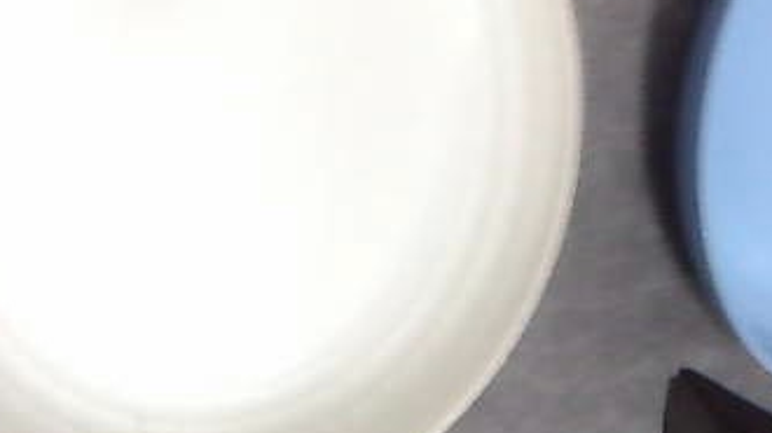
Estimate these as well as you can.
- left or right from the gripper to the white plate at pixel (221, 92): Left.
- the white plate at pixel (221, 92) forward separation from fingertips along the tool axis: 16.7 cm.
